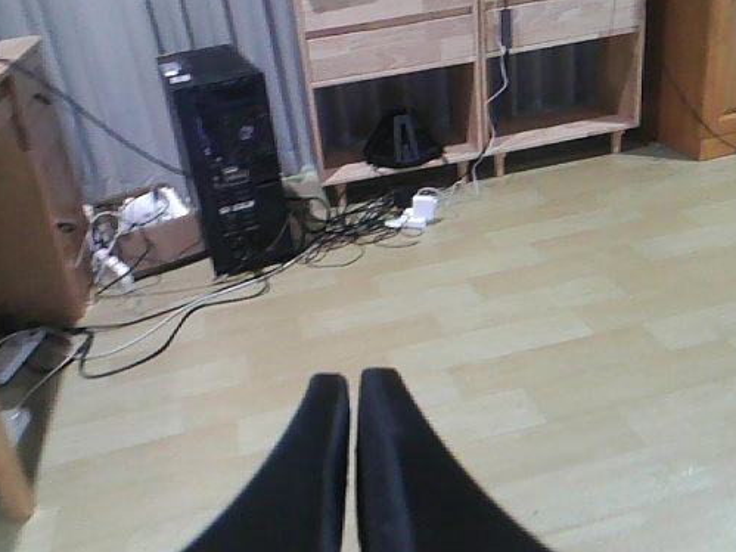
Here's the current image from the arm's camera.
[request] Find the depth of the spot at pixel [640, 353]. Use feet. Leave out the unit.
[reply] 5.4
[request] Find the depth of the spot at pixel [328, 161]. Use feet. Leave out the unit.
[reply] 8.6
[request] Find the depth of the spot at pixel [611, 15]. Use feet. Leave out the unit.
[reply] 7.9
